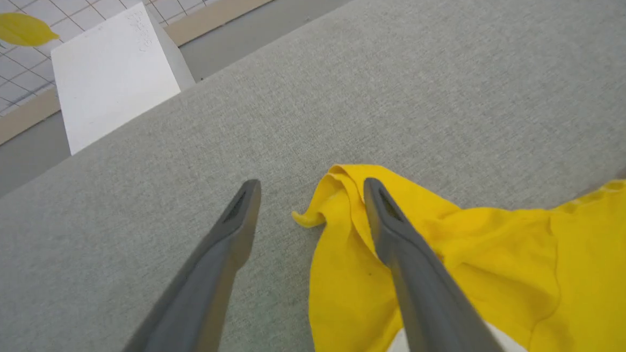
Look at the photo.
depth from camera for the spot at pixel (473, 81)
Give it in cm. Format: JSON
=> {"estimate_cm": 16.4}
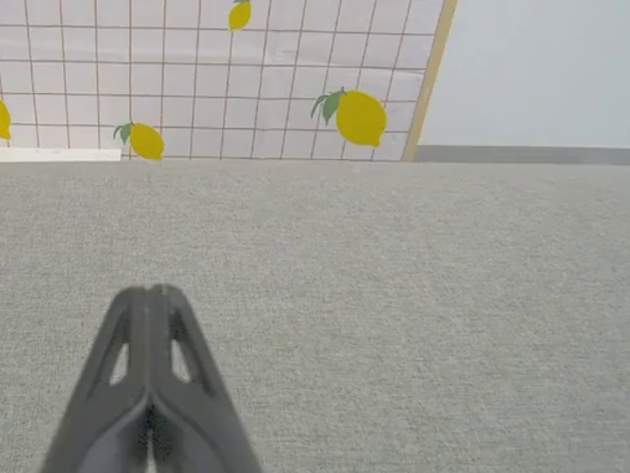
depth from camera for the spot at pixel (612, 171)
Give it in cm. Format: JSON
=> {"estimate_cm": 55.7}
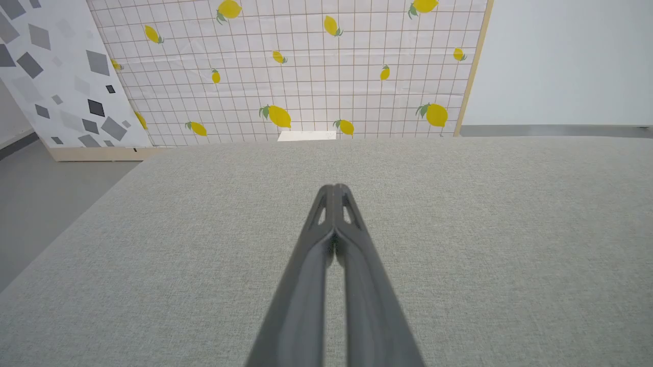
depth from camera for the spot at pixel (549, 126)
Give it in cm. Format: JSON
=> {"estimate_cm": 110.3}
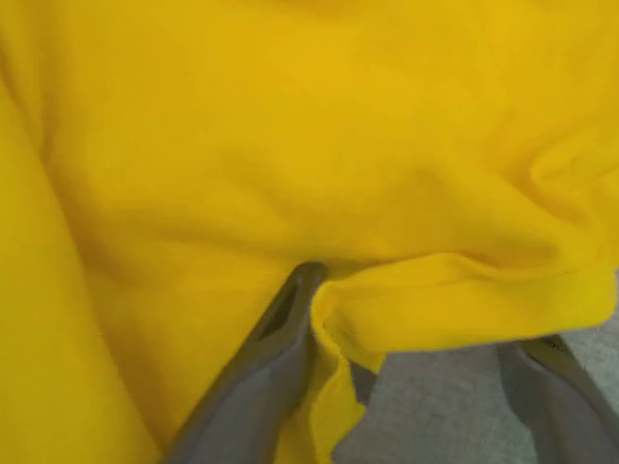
depth from camera for the spot at pixel (615, 85)
Give it in cm. Format: JSON
=> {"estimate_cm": 8.8}
